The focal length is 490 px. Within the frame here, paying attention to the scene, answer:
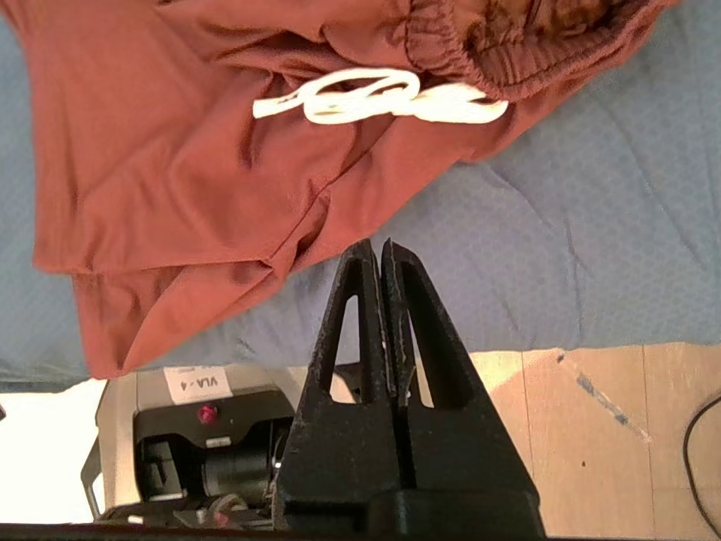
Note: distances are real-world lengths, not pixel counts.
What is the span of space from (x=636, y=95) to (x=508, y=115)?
0.246 feet

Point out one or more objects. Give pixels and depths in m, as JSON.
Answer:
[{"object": "shorts", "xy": [167, 151], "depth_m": 0.324}]

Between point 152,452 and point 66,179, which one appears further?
point 152,452

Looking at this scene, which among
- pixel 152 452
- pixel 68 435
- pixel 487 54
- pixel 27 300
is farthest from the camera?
pixel 68 435

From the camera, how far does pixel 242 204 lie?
31.3 centimetres

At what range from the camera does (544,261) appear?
0.33 metres

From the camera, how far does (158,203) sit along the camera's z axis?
0.32m

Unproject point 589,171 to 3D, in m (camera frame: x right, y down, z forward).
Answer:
(0.142, -0.062, 0.307)

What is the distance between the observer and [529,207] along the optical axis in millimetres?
318

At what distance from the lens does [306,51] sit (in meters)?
0.28

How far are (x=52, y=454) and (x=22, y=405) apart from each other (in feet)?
0.46

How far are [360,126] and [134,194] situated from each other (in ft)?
0.54

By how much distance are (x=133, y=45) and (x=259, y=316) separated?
0.21 m

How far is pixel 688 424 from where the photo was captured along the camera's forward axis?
2.970ft

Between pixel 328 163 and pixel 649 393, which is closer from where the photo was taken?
pixel 328 163

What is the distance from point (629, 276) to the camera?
325mm

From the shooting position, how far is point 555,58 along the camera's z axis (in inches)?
10.21

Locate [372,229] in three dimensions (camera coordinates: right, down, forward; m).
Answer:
(0.007, -0.026, 0.305)
